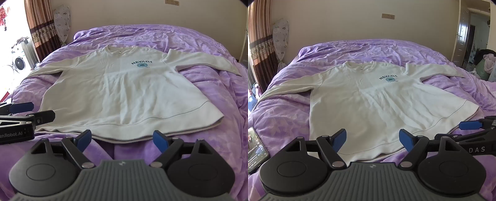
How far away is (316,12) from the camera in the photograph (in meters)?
1.313

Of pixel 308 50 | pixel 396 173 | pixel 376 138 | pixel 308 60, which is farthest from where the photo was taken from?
pixel 308 50

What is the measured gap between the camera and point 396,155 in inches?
7.61

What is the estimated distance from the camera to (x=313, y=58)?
67.1 cm

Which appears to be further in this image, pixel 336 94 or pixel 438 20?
pixel 438 20

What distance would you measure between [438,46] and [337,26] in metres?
2.205

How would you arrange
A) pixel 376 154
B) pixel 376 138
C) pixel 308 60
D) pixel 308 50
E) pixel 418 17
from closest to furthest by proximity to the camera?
pixel 376 154, pixel 376 138, pixel 308 60, pixel 308 50, pixel 418 17

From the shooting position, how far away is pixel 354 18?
157.3 cm

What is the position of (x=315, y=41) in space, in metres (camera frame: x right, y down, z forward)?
(-1.013, -1.083, 1.628)

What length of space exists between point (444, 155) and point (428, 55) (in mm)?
1033

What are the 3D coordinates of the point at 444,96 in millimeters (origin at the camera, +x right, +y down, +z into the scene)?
(254, -25, 355)

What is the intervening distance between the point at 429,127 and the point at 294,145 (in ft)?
0.913

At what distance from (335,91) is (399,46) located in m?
0.947

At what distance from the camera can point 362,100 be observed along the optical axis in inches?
15.81

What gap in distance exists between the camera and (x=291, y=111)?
27.7cm

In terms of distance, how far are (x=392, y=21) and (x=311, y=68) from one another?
192.2 cm

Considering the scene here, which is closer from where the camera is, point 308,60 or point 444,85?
point 444,85

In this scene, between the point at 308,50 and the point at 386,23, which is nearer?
the point at 308,50

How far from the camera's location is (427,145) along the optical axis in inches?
3.23

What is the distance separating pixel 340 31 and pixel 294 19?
0.908 m

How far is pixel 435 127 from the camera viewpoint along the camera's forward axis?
0.796ft

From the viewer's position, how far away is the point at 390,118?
332mm

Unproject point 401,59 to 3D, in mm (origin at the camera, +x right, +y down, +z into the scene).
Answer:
(200, -308, 750)
